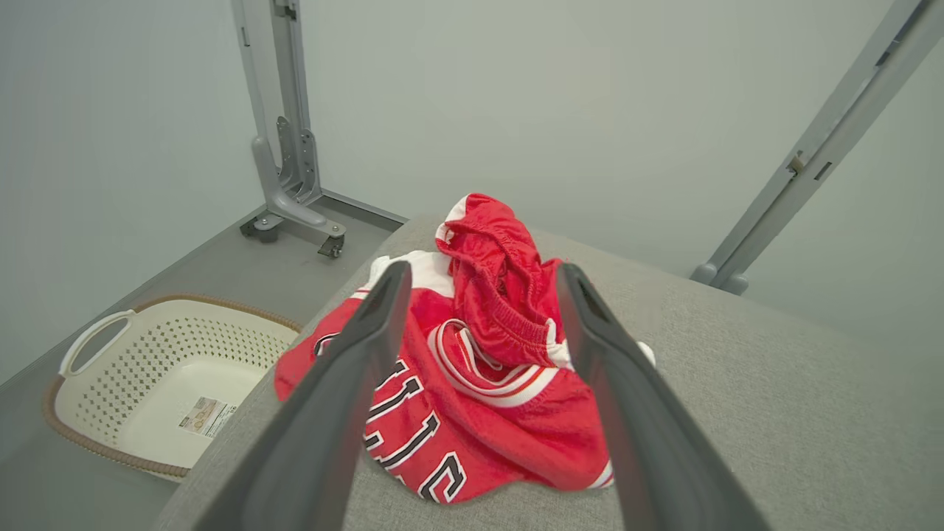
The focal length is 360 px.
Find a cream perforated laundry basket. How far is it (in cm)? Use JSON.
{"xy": [154, 376], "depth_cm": 58.8}
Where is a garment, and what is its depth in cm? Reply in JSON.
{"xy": [486, 369], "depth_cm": 27.2}
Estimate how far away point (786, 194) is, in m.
0.63
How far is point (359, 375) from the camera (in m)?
0.07
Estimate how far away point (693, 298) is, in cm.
44.9
